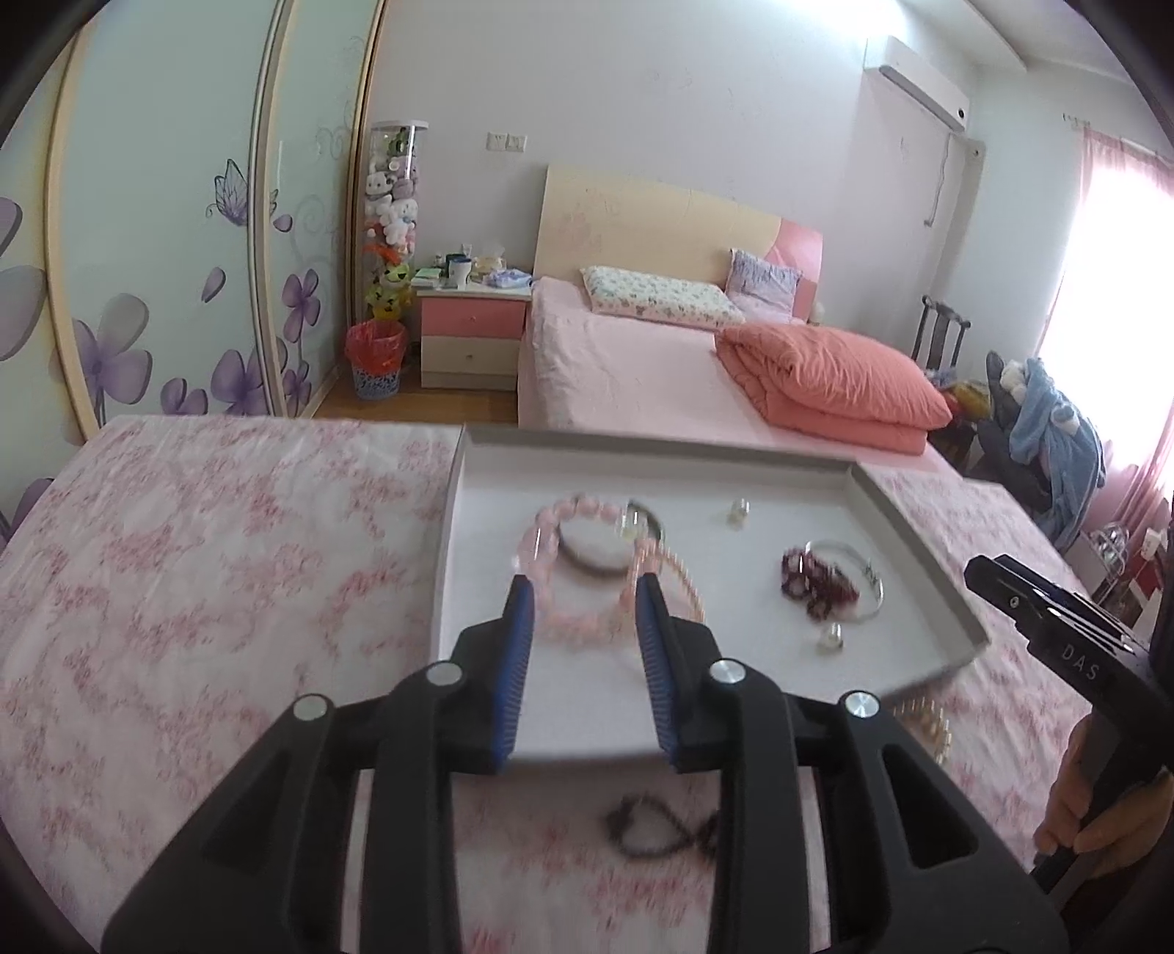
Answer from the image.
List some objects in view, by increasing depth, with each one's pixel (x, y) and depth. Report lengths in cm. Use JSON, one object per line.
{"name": "black hair tie", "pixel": [620, 821], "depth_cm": 14.1}
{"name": "pearl earring", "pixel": [830, 639], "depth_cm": 22.1}
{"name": "pearl earring", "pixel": [739, 511], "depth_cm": 30.8}
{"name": "white tray", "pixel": [731, 514], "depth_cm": 31.0}
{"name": "pink bed", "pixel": [580, 369], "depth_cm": 124.1}
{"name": "red trash can", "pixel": [376, 349], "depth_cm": 163.3}
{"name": "floral pillow", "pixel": [613, 291], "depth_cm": 165.6}
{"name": "pink nightstand", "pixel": [470, 337], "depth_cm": 179.1}
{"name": "floral pillow", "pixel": [774, 285], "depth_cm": 196.6}

